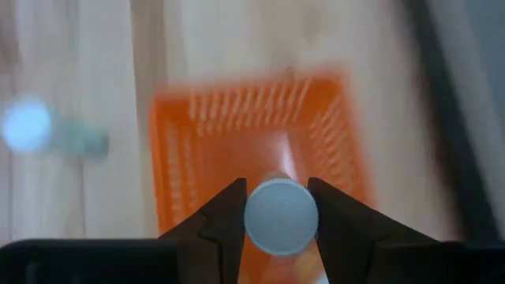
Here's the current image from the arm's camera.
Question: What advance is still needed to bring the fingertips level with the orange basket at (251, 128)? In mm, please.
Answer: approximately 92 millimetres

Question: What's the left-right separation from the fingertips to the orange basket? In mm, please.
Answer: left: 12 millimetres

